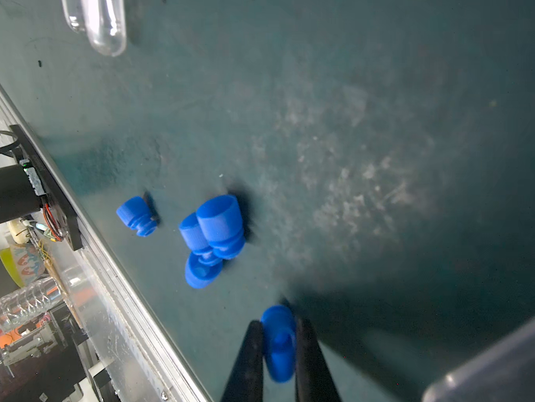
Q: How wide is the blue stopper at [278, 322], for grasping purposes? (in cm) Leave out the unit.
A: 1.1
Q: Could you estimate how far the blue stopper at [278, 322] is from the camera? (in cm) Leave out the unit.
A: 9.3
